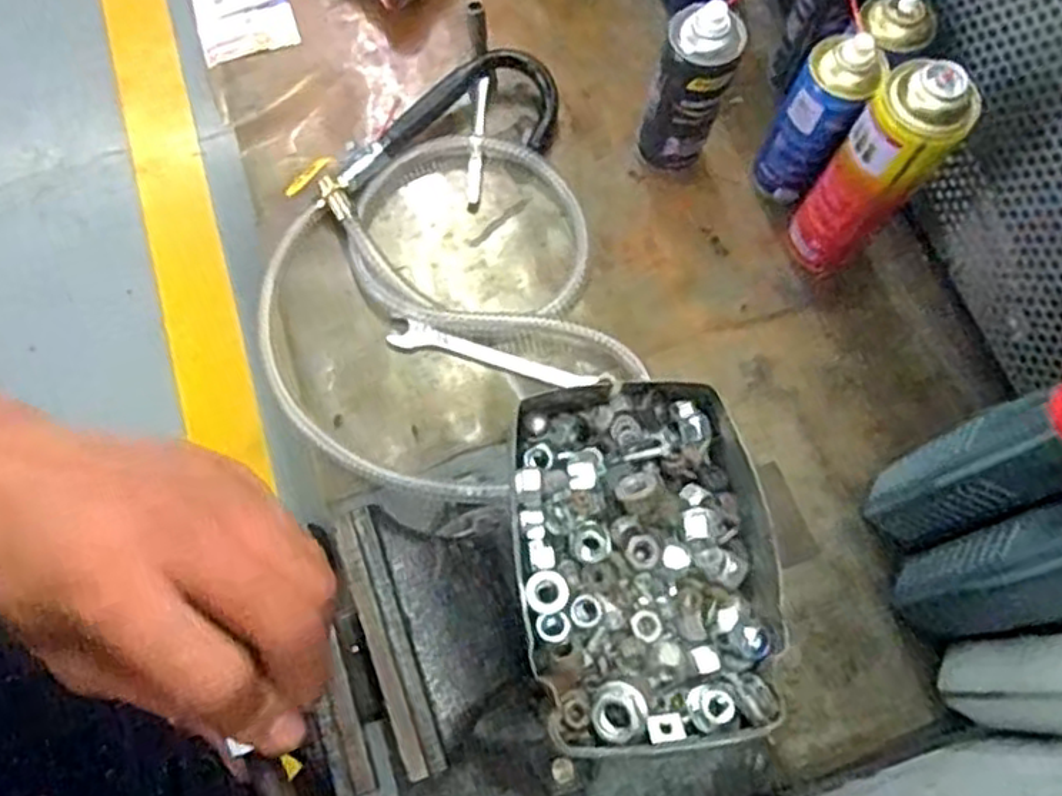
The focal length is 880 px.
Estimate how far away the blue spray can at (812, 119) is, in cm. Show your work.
Edges: (867, 32), (765, 198)
Real size ≈ 17.1 cm
Size in the image = √((867 - 765)² + (198 - 32)²) = 195 px
Distance = focal length · real size / size in the image = 880 · 17.1 / 195 = 77.2 cm
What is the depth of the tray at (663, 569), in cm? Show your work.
Edges: (646, 381), (646, 753)
Real size ≈ 20.3 cm
Size in the image = 753 - 381 = 372 px
Distance = focal length · real size / size in the image = 880 · 20.3 / 372 = 48.0 cm
